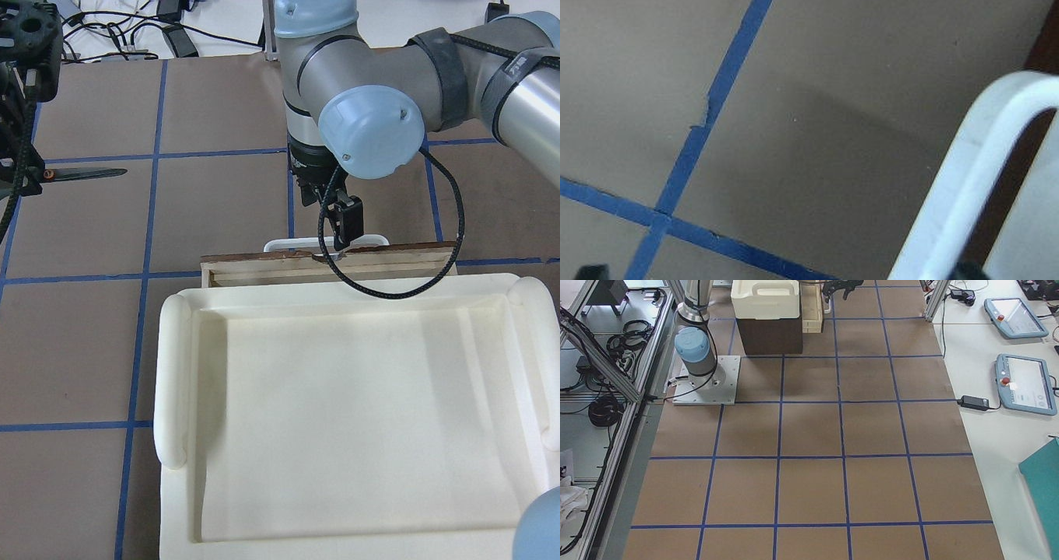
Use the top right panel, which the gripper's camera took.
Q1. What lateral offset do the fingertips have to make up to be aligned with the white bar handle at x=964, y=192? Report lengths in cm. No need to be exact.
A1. The sideways correction needed to align the end effector with the white bar handle at x=964, y=192 is 5 cm to the right.

